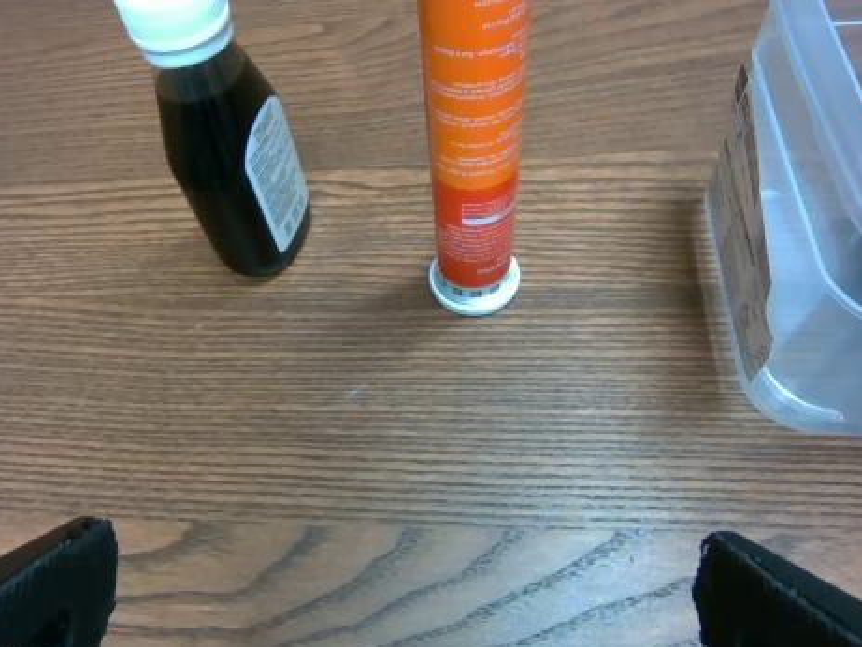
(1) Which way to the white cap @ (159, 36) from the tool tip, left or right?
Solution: Left.
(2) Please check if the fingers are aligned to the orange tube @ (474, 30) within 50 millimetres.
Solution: No.
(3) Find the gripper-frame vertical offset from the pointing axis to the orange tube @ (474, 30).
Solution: Up: 75 millimetres.
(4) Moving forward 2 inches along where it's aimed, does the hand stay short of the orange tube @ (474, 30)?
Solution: Yes.
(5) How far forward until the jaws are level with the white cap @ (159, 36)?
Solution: 118 millimetres.
